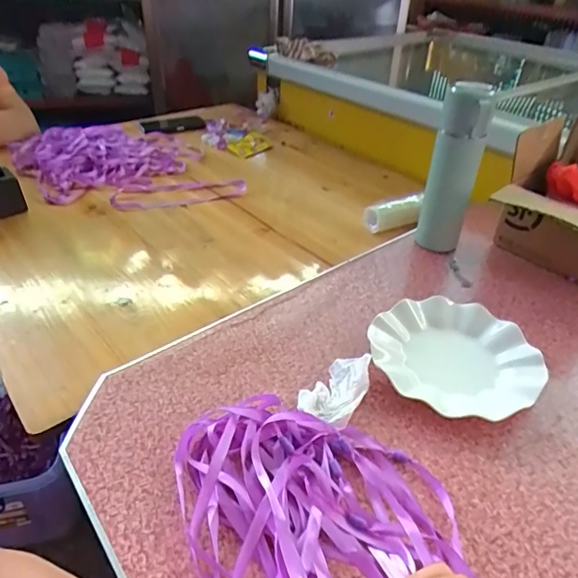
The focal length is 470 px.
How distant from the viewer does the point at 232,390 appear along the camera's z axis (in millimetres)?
503

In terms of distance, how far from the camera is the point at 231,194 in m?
0.923

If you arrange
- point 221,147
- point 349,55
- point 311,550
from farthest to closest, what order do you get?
1. point 349,55
2. point 221,147
3. point 311,550

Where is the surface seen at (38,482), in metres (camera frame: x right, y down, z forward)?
(-0.501, 0.387, 0.933)

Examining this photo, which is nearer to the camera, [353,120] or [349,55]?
[353,120]

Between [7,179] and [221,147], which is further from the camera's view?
[221,147]

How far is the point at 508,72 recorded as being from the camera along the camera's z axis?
1.882 metres

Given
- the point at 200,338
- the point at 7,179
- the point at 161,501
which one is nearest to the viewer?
the point at 161,501

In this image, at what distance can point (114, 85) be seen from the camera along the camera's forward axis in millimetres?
2234

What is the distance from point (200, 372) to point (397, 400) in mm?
218

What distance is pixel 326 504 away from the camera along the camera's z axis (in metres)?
0.390

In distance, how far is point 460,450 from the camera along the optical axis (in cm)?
44.9

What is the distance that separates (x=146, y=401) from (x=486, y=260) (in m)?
0.527

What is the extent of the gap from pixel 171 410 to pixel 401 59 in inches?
72.87

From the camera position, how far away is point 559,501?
41.1cm

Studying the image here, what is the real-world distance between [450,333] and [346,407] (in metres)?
0.178

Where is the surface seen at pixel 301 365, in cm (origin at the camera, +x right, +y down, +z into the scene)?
(1.5, 8.8, 53.4)

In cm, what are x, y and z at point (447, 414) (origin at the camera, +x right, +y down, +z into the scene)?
(15.7, 12.5, 46.2)

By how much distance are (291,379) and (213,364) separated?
91mm

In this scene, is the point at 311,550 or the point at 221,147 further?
the point at 221,147

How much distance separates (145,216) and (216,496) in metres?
0.623

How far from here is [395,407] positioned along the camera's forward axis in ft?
1.594

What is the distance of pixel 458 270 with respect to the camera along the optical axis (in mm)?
678
